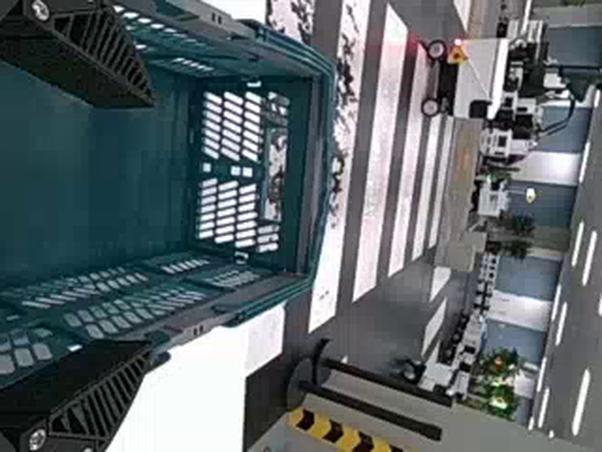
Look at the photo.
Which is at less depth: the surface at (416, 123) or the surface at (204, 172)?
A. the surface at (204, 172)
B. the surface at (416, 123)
A
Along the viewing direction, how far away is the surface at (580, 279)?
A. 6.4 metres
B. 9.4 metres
B
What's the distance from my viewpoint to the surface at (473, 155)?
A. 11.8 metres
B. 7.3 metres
B
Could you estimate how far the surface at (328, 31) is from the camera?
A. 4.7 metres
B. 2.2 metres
B
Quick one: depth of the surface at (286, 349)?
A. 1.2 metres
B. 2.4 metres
B
